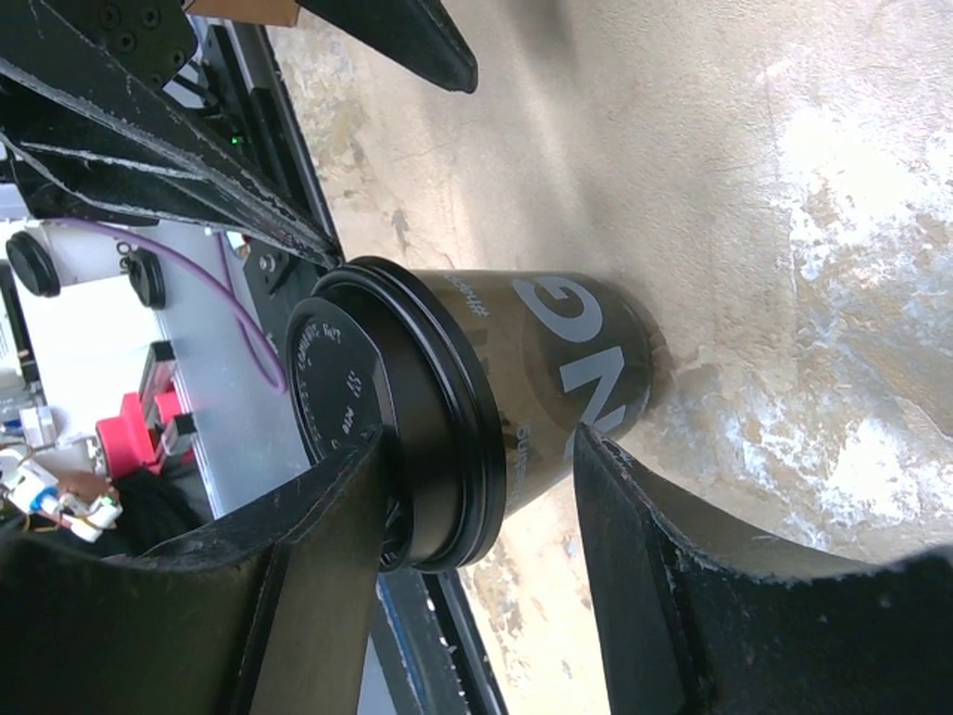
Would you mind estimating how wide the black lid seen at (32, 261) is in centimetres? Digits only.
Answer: 5.1
